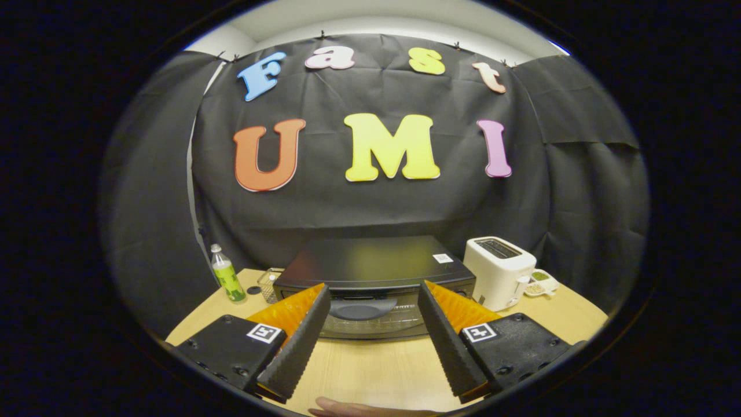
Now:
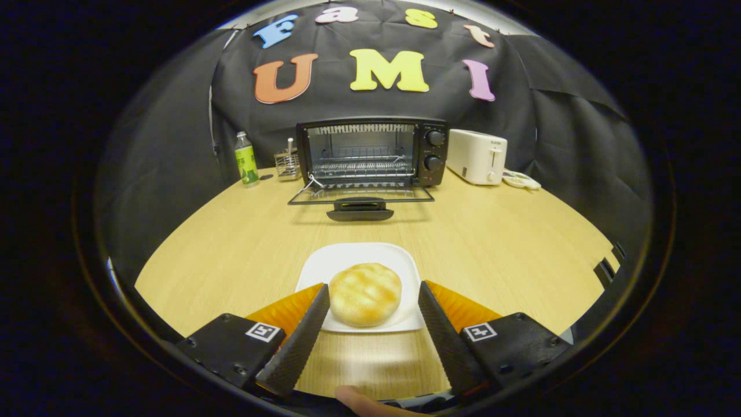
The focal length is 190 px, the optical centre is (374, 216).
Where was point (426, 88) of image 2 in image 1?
[436, 172]
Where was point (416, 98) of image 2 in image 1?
[425, 189]
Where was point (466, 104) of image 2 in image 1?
[482, 189]
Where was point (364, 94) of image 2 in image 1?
[363, 186]
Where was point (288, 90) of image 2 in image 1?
[271, 174]
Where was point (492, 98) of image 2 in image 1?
[509, 173]
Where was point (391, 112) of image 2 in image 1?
[396, 213]
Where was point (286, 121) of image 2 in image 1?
[272, 219]
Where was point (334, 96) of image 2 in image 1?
[327, 189]
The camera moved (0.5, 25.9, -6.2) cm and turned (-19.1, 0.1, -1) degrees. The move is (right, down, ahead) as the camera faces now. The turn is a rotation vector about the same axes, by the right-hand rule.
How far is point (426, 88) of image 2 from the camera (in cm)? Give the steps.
Same point in image 1: (436, 172)
Lens distortion: too large to triangulate
Estimated depth ≈ 61.6 cm
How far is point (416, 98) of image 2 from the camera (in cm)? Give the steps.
Same point in image 1: (425, 189)
Lens distortion: too large to triangulate
Estimated depth ≈ 63.9 cm
